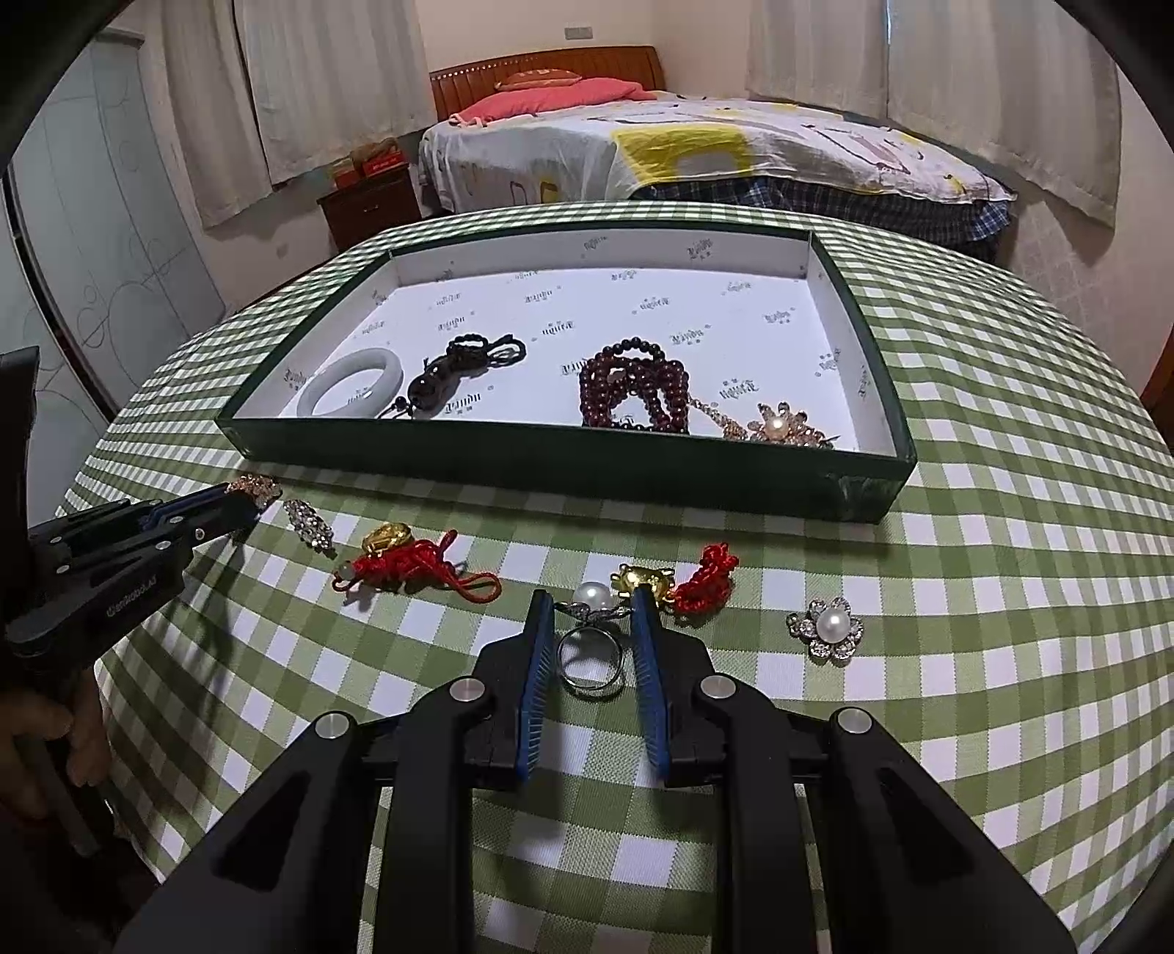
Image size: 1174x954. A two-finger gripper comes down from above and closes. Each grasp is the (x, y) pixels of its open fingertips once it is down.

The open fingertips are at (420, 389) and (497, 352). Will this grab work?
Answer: No

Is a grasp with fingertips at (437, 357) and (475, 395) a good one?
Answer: Yes

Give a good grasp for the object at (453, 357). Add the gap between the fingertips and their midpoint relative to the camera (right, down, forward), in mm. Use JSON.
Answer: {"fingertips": [[444, 349], [482, 394]], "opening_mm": 57, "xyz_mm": [-67, -63, 220]}

